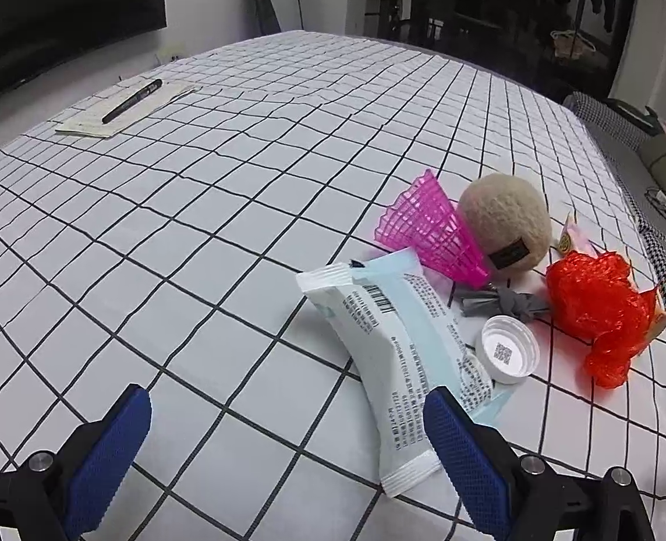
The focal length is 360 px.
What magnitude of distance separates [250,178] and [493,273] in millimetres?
198

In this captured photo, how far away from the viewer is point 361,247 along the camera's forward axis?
235mm

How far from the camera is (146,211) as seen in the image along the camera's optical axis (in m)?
0.239

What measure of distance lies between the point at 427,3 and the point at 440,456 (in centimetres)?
385.6

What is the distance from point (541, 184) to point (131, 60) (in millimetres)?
1585

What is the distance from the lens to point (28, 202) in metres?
0.240

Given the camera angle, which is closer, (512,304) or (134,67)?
(512,304)

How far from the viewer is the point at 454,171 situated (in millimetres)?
329

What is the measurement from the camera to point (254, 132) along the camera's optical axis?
340mm

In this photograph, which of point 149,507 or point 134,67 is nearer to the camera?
point 149,507

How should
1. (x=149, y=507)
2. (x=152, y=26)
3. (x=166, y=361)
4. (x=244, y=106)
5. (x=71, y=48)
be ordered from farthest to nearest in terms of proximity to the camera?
(x=152, y=26) > (x=71, y=48) > (x=244, y=106) > (x=166, y=361) > (x=149, y=507)

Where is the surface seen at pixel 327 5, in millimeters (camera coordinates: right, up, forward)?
(26, 1679, 1811)

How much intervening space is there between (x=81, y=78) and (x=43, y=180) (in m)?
1.187

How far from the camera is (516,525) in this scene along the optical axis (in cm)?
5.0

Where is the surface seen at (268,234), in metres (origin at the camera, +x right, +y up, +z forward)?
(-0.043, 0.024, 0.233)

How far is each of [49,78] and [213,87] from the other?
1018 millimetres

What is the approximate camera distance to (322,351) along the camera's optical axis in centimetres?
17.8

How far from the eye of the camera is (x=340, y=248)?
0.232m

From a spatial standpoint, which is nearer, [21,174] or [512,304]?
[512,304]

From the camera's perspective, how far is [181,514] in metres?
0.111

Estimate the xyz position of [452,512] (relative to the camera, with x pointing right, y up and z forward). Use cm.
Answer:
(5.7, -10.5, 12.5)

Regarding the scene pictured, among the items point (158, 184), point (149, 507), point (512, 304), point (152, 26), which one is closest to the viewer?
point (149, 507)

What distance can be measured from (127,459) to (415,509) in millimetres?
117
